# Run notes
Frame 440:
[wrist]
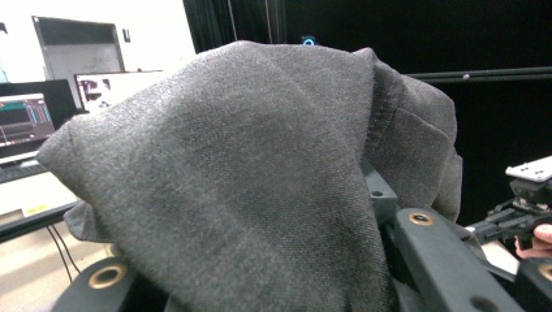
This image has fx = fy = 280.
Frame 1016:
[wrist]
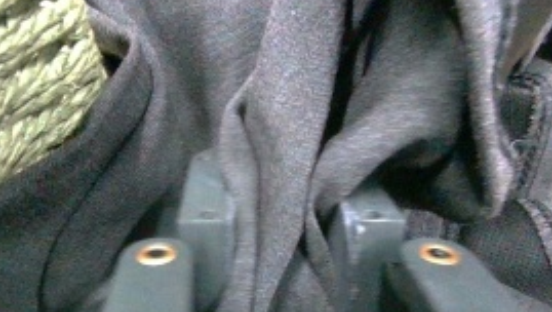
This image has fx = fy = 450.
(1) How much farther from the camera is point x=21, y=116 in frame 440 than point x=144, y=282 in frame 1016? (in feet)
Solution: 4.0 feet
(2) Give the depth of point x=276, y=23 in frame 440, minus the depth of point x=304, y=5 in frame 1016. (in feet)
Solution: 4.7 feet
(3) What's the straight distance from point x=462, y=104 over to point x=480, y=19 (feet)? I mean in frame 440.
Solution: roughly 1.1 feet
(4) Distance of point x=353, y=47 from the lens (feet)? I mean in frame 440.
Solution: roughly 4.5 feet
